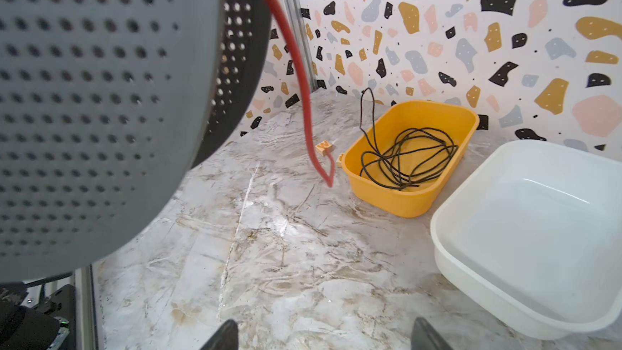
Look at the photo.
Quick check: fingertips to the white plastic tub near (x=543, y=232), along the approach axis, how far? -> 0.199 m.
What's the left-right separation from the fingertips to the white plastic tub? -> Right 0.293 m.
